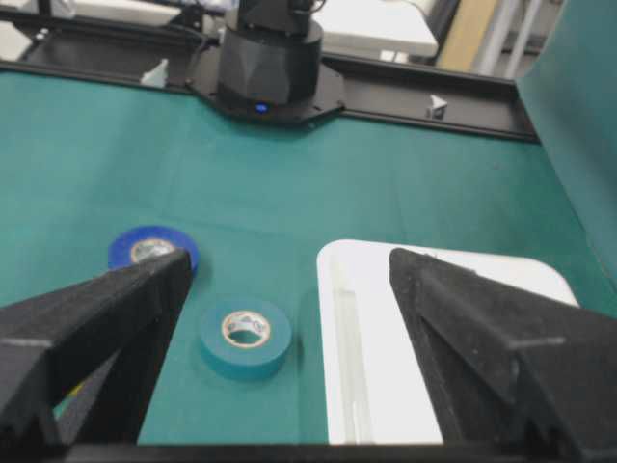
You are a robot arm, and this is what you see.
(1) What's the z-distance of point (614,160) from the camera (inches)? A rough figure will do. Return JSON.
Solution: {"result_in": 25}
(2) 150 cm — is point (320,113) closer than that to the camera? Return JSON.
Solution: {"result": true}
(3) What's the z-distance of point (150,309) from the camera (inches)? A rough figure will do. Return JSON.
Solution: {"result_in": 5}
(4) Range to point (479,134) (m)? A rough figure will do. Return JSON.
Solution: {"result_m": 0.79}
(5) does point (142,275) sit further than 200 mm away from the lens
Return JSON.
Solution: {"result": false}
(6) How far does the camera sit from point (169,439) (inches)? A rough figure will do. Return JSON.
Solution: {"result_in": 16}
